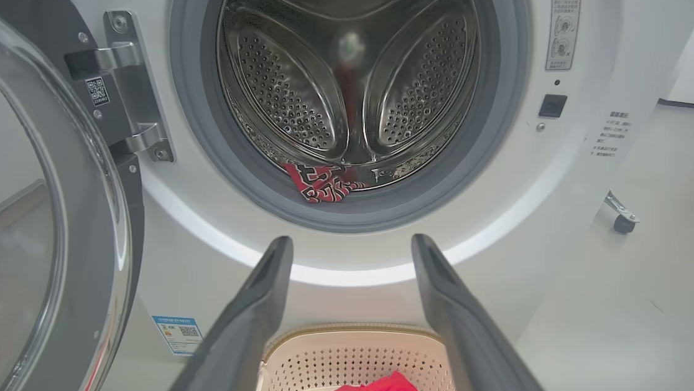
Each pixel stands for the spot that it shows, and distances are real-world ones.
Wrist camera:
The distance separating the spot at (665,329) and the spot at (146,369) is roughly 38 in.
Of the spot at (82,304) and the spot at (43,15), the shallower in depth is the spot at (43,15).
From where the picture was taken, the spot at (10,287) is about 6 in away.
